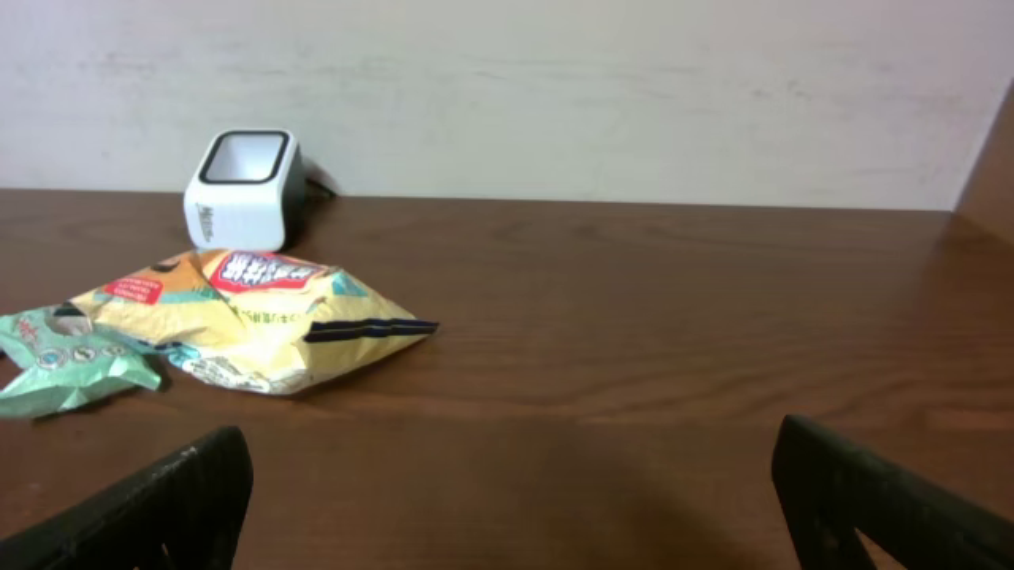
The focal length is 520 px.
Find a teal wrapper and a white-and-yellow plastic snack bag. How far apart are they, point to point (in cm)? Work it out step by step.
Teal wrapper: pixel (83, 366), depth: about 31.2 cm
White-and-yellow plastic snack bag: pixel (265, 322), depth: about 32.6 cm
Difference in the image plane: about 10.9 cm
Depth difference = 32.6 - 31.2 = 1.4 cm
Total distance = sqrt(difference in the image plane^2 + depth difference^2) = sqrt(10.9^2 + 1.4^2) = 11.0 cm
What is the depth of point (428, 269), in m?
0.48
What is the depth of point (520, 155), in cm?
58.7
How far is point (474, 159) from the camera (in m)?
0.59
